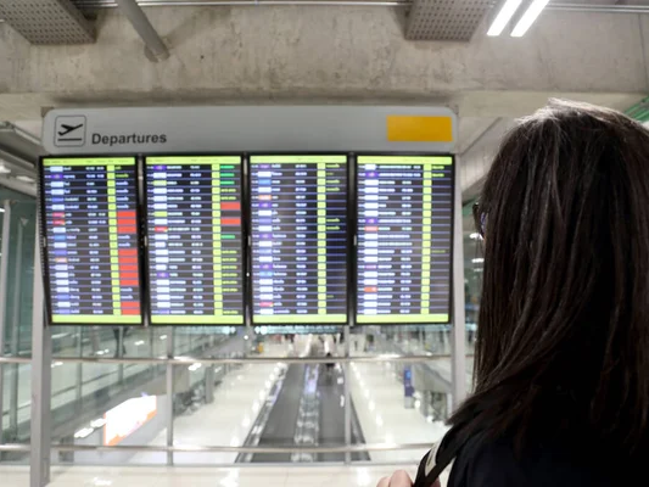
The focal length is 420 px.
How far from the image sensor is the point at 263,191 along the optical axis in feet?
9.23

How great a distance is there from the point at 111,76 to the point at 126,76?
104 mm

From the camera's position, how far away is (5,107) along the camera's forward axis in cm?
323

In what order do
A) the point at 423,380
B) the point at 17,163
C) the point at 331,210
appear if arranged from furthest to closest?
the point at 423,380 → the point at 17,163 → the point at 331,210

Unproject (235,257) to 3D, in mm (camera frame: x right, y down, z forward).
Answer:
(-595, 94, 2811)

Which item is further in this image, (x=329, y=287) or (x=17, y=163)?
(x=17, y=163)

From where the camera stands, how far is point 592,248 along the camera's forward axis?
0.58 meters

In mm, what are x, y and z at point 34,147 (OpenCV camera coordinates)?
(-3360, -1109, 4913)

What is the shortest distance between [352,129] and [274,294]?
49.1 inches

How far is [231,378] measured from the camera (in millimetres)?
9095

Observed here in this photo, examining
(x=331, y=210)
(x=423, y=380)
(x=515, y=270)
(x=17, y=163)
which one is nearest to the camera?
(x=515, y=270)

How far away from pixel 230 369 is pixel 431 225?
23.3 feet

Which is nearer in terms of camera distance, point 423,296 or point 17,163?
point 423,296

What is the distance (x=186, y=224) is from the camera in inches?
111

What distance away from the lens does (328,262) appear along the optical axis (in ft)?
9.24

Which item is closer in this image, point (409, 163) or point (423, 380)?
point (409, 163)

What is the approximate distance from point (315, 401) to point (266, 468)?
945 cm

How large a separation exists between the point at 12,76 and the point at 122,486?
3174 mm

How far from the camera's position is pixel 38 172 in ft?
9.52

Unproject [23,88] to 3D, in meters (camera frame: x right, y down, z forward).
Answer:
(-2.13, -1.10, 3.01)

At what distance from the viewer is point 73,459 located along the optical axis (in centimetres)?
553

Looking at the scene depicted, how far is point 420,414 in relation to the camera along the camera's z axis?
23.9 ft

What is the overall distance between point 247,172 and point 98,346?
4.90m
